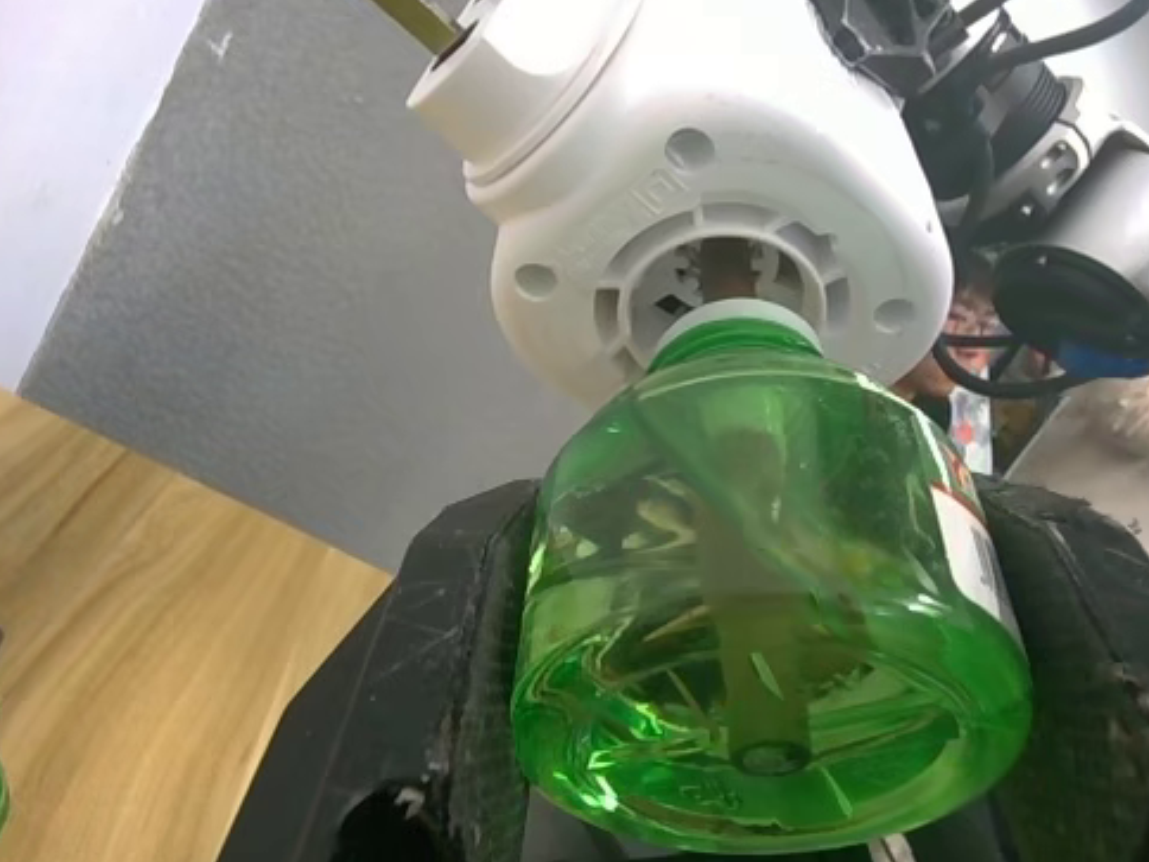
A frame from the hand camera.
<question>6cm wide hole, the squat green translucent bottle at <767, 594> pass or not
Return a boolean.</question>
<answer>true</answer>
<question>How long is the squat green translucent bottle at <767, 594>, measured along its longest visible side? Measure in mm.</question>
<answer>55</answer>
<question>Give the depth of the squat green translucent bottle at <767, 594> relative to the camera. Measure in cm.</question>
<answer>6.7</answer>
